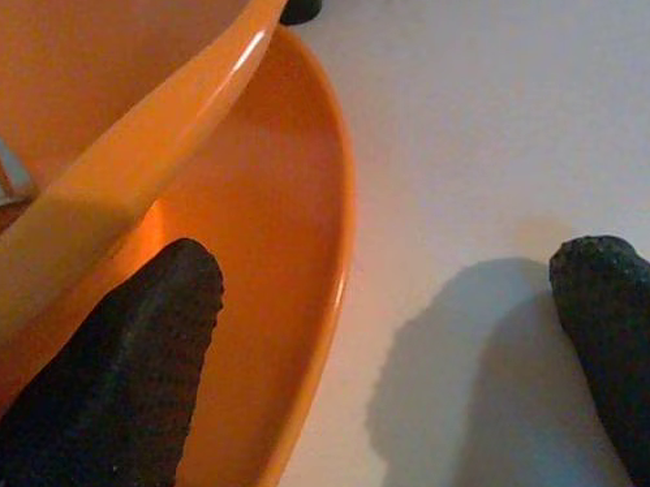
<question>Checking: how far is the point at (611, 149) from my camera right now?
A: 28.2 cm
B: 134.6 cm
C: 61.6 cm
D: 12.9 cm</question>
<answer>D</answer>
<question>For the point at (533, 182) and the point at (129, 397), how much farther from the camera is the first?
A: 6.3 cm
B: 3.1 cm</question>
<answer>A</answer>
<question>Please determine whether the point at (91, 366) is closer to the camera than the point at (534, 393).
A: Yes
B: No</question>
<answer>A</answer>
<question>Which is farther away in this picture, the point at (127, 478) or the point at (605, 176)?
A: the point at (127, 478)
B: the point at (605, 176)</question>
<answer>B</answer>
